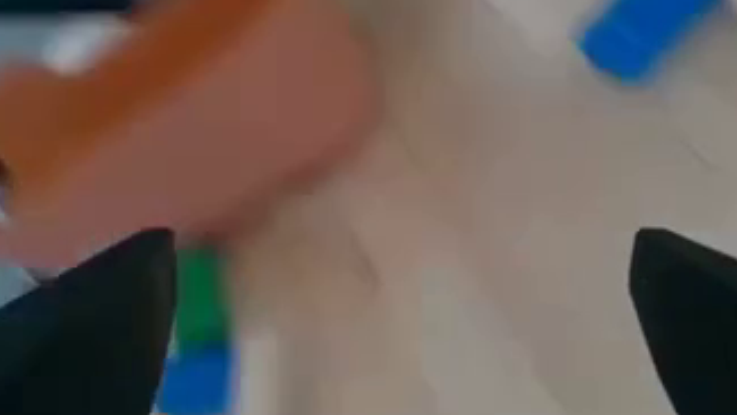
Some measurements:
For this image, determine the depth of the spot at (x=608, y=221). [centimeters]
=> 34.0 centimeters.
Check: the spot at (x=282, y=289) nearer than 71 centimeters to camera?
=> Yes.
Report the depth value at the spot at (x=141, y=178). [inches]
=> 15.6 inches.
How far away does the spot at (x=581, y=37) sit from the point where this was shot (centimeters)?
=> 36.5 centimeters.
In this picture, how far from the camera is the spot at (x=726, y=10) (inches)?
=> 13.9 inches.
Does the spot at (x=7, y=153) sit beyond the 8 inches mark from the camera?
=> Yes.
